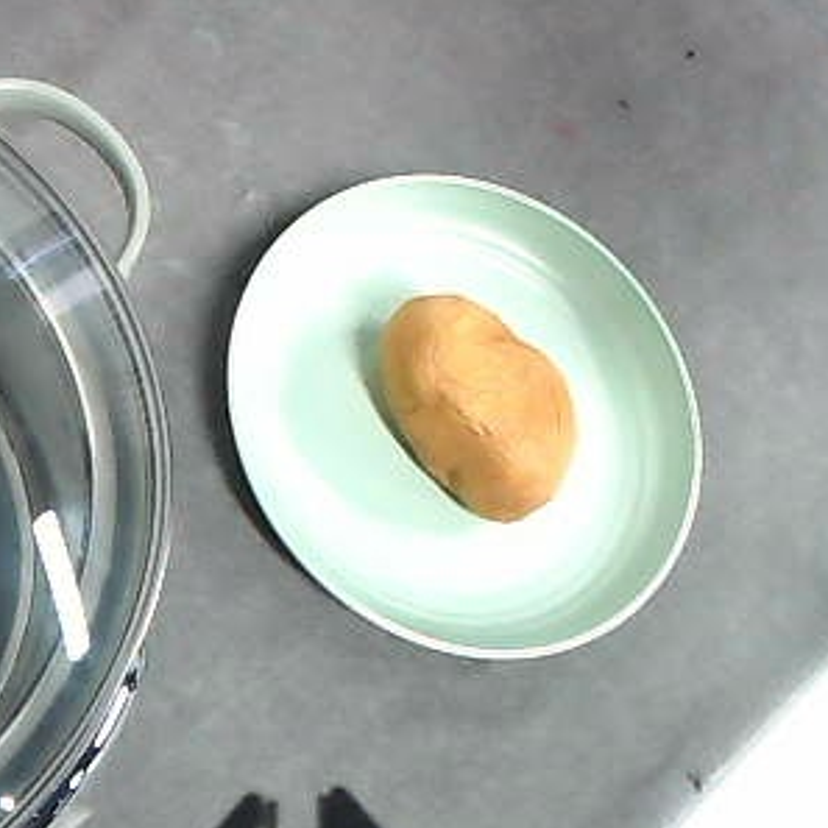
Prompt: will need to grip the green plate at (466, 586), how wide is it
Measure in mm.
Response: 202 millimetres

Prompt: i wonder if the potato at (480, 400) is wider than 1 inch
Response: yes

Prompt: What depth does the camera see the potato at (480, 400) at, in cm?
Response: 47.5 centimetres

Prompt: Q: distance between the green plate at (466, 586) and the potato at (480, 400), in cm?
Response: 7.5 centimetres

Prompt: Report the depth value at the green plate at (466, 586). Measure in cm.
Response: 49.8 centimetres

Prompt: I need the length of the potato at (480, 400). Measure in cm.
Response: 9.0 centimetres

